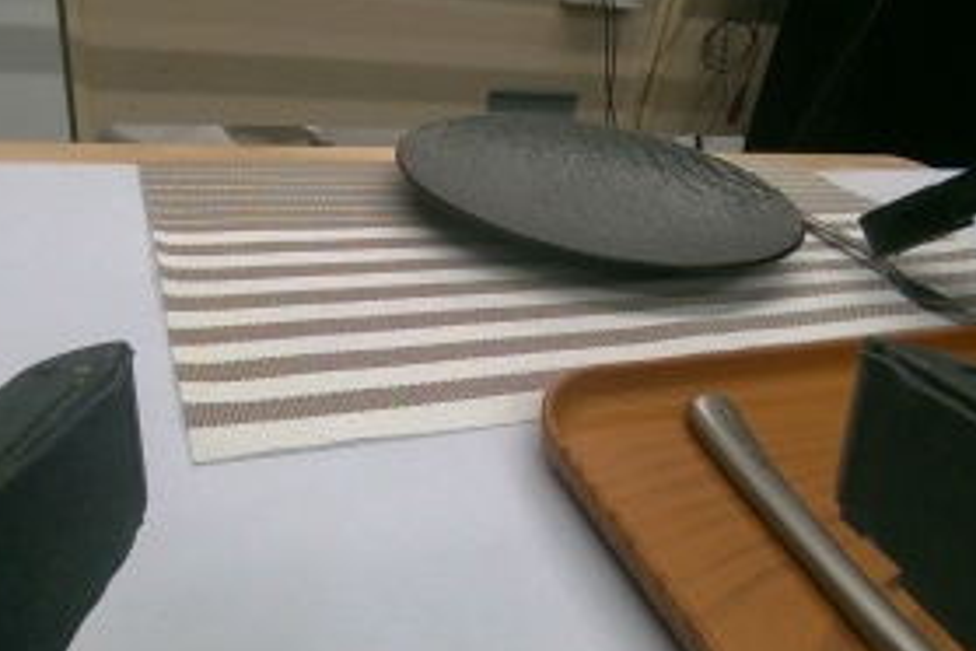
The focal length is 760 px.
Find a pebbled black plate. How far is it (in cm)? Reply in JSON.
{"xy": [613, 194], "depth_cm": 41.8}
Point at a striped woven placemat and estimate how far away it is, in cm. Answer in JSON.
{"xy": [372, 323], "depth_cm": 28.2}
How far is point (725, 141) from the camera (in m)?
1.797
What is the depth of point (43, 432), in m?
0.072
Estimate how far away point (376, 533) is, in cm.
19.4
